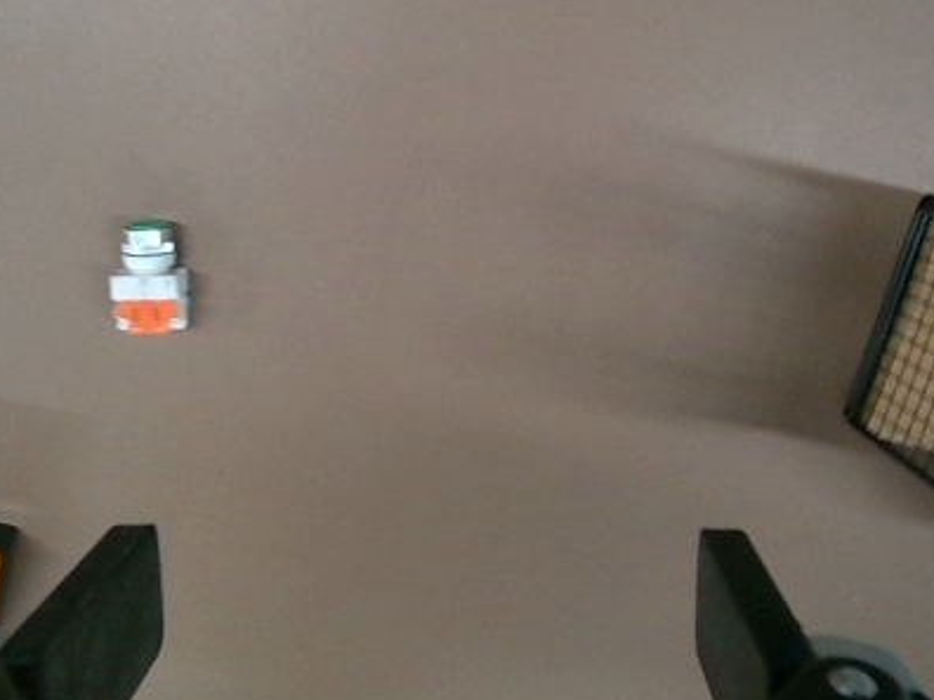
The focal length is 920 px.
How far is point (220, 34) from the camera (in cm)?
52.7
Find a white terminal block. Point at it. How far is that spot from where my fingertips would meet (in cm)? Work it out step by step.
Where the fingertips would meet: pixel (428, 579), depth ≈ 16.4 cm
White terminal block: pixel (152, 288), depth ≈ 52.3 cm
Forward = object depth - fingertip depth = 52.3 - 16.4 = 35.9 cm
Right of the fingertips ≈ -18.1 cm
Down from the fingertips ≈ -3.1 cm
Distance = √(forward² + right² + down²) = √(35.9² + (-18.1)² + (-3.1)²) = 40.3 cm
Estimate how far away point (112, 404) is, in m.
0.558
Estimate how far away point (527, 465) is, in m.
0.590
